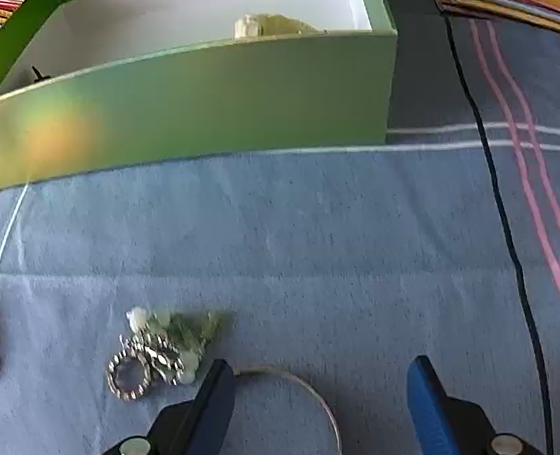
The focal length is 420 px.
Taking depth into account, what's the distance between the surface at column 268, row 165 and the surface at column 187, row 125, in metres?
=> 0.048 metres.
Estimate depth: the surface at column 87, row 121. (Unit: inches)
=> 7.8 inches.
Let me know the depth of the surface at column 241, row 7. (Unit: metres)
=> 0.323 metres.
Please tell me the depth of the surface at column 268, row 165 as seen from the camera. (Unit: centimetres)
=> 21.9 centimetres.
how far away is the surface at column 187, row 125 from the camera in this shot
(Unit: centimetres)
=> 20.6 centimetres.
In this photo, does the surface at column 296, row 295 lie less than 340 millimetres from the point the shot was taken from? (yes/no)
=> Yes.
